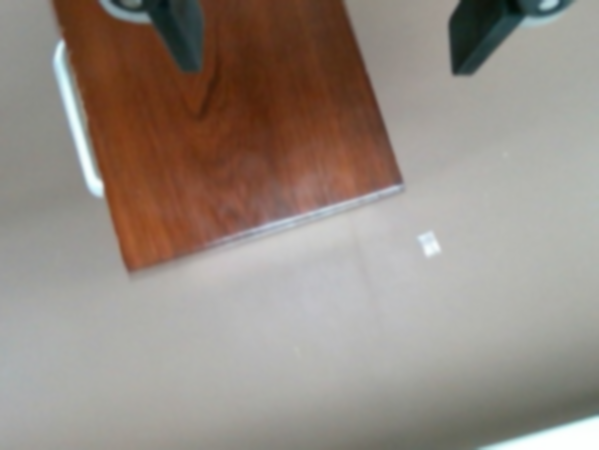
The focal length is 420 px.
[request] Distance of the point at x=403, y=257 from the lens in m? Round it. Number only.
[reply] 0.55
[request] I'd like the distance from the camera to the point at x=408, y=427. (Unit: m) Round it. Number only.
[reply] 0.54
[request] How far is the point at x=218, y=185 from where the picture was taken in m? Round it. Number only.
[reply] 0.36
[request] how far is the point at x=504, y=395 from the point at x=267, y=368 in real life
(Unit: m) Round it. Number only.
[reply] 0.30
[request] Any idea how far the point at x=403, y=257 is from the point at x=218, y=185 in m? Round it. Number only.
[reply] 0.29
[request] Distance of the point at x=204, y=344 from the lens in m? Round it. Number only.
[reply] 0.55
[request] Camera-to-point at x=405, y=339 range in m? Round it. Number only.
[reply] 0.54
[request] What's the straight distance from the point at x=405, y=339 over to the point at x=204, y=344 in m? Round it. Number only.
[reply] 0.26
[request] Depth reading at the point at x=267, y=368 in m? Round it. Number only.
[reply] 0.55
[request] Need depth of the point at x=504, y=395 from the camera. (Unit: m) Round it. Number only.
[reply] 0.54
